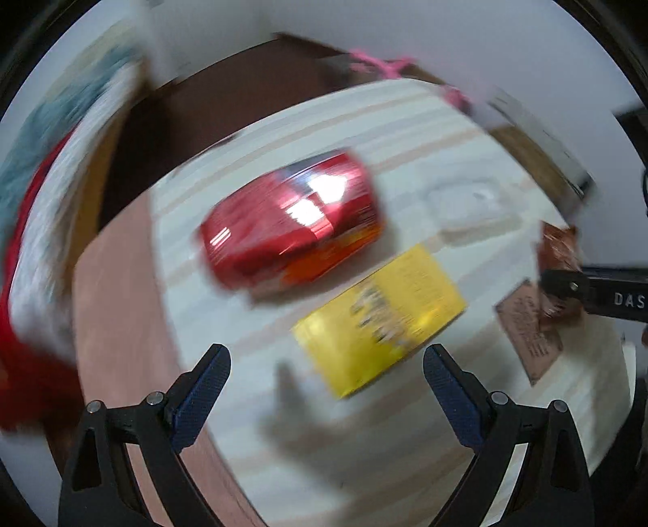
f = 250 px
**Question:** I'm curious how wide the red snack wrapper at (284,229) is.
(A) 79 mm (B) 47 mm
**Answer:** A

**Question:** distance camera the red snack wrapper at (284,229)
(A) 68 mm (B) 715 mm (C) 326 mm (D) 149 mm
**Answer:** D

